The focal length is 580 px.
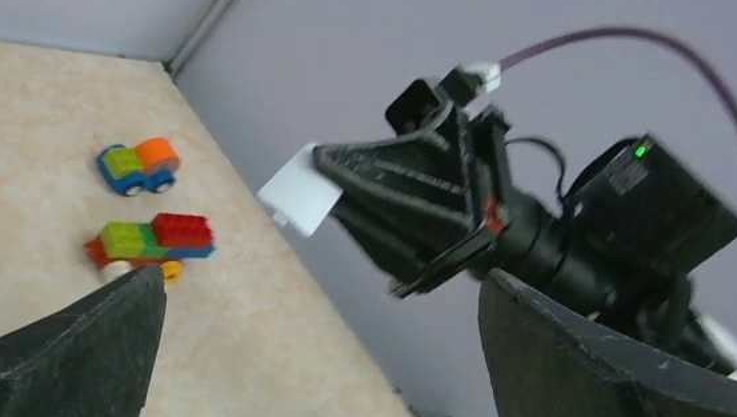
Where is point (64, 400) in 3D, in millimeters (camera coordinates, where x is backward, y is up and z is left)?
(-88, -31, 49)

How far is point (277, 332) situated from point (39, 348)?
638mm

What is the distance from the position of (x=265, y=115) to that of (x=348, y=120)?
14.9cm

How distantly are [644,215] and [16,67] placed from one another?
0.691m

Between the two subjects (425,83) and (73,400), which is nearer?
(73,400)

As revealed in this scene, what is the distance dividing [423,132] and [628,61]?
1.645ft

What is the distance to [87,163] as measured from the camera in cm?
64.7

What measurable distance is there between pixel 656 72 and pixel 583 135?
0.341 ft

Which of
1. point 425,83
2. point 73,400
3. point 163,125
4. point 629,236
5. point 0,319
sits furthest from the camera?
point 163,125

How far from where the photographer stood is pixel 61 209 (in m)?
0.578

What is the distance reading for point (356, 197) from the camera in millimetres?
262

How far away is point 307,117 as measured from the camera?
889mm

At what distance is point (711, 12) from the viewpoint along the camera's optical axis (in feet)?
2.181

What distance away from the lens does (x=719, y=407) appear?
6.9 centimetres

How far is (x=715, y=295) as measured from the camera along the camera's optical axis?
2.315ft

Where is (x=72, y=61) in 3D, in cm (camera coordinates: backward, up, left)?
(-74.9, 20.0, 40.4)

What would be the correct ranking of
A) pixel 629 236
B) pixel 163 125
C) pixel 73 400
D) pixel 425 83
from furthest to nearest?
pixel 163 125 → pixel 425 83 → pixel 629 236 → pixel 73 400

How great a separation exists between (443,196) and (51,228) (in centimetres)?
44.5

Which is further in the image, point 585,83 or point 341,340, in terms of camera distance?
point 341,340

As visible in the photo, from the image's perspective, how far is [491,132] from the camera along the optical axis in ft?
1.072

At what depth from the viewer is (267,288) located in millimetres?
746

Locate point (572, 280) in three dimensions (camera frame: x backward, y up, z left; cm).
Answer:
(-33.4, -4.0, -11.3)
